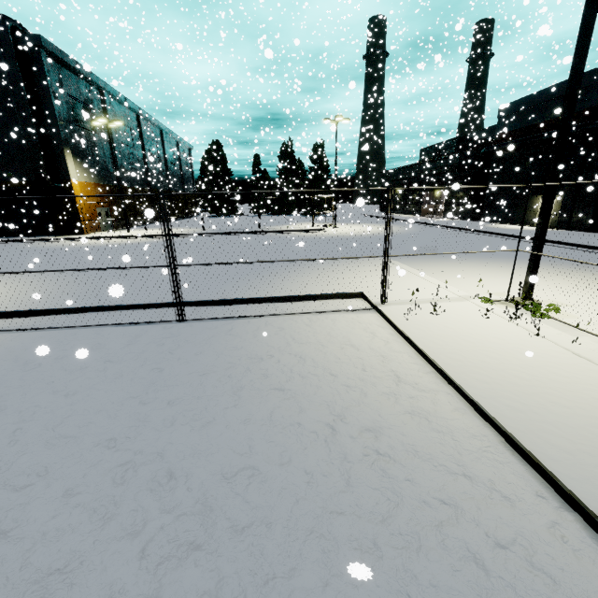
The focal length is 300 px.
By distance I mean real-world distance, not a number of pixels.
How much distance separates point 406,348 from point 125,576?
5086 mm

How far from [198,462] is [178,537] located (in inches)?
32.2

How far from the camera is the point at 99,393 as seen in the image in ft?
15.4

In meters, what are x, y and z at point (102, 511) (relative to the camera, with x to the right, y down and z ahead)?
(-1.89, 2.05, 2.88)

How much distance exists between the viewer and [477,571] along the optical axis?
234cm

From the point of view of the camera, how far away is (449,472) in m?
3.19

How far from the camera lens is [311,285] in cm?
980

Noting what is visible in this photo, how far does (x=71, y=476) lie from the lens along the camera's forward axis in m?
3.26

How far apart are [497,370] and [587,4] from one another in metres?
7.89

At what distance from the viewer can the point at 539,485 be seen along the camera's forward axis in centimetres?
304

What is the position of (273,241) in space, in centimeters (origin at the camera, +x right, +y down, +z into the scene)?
(-195, -437, 2272)

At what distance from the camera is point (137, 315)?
316 inches

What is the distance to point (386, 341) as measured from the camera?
6.15 metres

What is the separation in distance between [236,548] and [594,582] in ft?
9.13

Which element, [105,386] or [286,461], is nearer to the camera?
[286,461]

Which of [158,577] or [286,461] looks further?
[286,461]

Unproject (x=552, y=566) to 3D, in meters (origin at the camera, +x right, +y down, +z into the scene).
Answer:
(2.00, 2.11, 2.36)

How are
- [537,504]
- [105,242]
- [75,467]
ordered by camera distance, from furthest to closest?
[105,242], [75,467], [537,504]

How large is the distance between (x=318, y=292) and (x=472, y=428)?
576cm

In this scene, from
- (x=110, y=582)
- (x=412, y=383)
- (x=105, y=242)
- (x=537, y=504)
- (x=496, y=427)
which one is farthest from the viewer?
(x=105, y=242)

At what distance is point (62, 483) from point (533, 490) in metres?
4.87

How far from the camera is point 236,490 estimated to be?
10.0 ft

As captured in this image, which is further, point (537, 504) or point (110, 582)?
point (537, 504)
